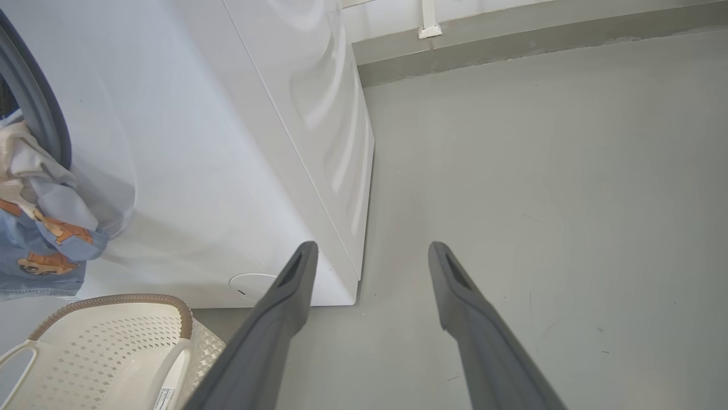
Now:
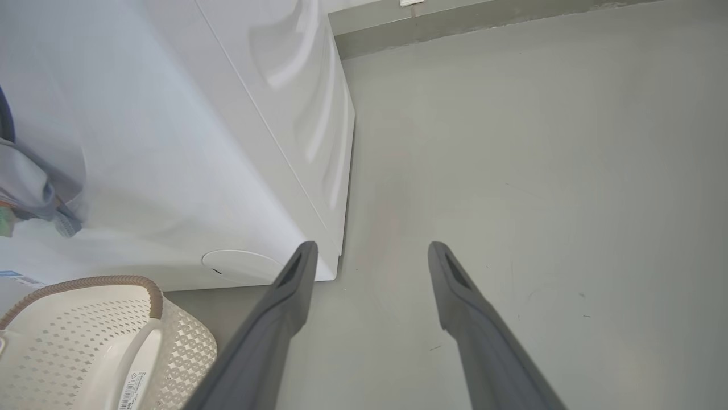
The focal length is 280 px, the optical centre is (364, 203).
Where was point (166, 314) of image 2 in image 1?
[195, 334]
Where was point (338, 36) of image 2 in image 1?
[360, 66]
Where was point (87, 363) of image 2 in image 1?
[110, 376]
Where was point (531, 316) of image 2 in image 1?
[550, 351]
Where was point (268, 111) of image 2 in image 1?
[303, 148]
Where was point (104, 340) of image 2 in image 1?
[127, 354]
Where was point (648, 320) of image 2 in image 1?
[667, 359]
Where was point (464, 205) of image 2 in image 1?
[482, 235]
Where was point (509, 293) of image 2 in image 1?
[528, 326]
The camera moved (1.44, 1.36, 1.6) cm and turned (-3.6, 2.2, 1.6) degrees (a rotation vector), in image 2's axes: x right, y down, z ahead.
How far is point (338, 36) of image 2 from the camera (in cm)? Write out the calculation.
Same point in image 1: (360, 66)
Lens distortion: small
With the camera's turn undone = (360, 66) rotated by (3.6, -2.2, -1.6) degrees = (345, 44)
Shift in y = 44 - 36 = 8 px, too small to triangulate
Estimated depth: about 75.6 cm
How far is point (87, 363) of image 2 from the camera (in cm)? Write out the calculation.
Same point in image 1: (110, 376)
Lens distortion: too large to triangulate
Estimated depth: about 40.4 cm
